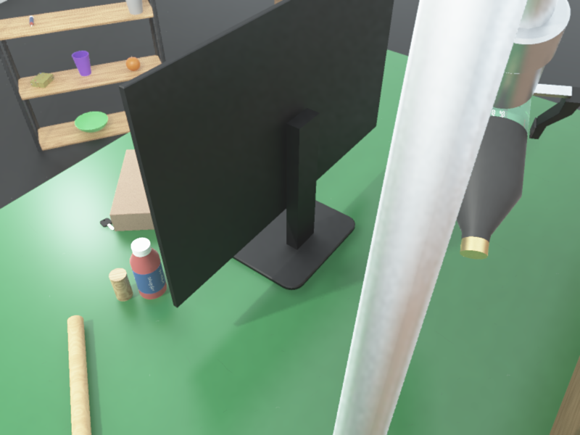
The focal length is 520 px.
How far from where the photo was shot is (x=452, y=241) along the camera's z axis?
1.008m

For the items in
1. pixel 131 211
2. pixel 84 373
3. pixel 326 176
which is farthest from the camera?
pixel 326 176

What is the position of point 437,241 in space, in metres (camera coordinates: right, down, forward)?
(0.076, 0.013, 0.270)

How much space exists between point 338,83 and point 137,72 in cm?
194.0

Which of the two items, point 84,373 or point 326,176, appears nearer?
point 84,373

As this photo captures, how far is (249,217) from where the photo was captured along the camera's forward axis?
0.832 m

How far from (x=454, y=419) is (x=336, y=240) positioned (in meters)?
0.377

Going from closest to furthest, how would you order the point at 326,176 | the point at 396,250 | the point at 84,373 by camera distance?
the point at 396,250, the point at 84,373, the point at 326,176

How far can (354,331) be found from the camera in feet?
1.139

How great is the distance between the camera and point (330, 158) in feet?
3.245

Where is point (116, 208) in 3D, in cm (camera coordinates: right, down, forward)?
(-33.4, -1.7, 100.5)

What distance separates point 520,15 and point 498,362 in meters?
0.727

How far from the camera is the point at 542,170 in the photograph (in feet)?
3.822

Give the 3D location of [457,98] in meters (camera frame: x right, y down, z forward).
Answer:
(0.070, -0.050, 0.218)

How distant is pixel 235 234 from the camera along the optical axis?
32.21 inches

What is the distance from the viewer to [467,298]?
909mm

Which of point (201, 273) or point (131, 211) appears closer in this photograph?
point (201, 273)

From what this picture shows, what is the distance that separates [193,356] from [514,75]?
608 mm

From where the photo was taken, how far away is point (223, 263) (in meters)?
0.827

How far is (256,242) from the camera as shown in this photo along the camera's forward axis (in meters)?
0.990

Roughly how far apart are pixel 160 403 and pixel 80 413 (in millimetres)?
109

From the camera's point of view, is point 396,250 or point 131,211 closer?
point 396,250

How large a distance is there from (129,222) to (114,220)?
2.7cm
